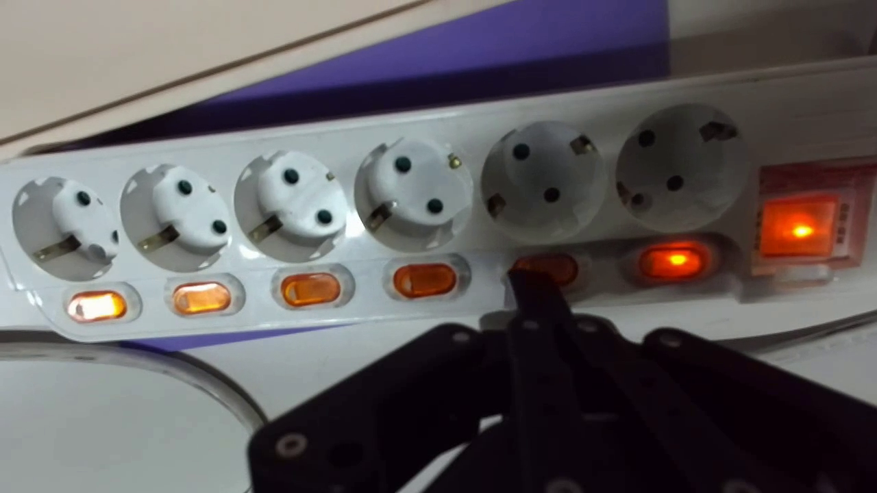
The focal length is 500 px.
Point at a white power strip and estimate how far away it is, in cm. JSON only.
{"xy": [796, 110], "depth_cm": 14.5}
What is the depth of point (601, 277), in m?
0.17
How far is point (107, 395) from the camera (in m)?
0.24
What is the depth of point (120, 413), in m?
0.24
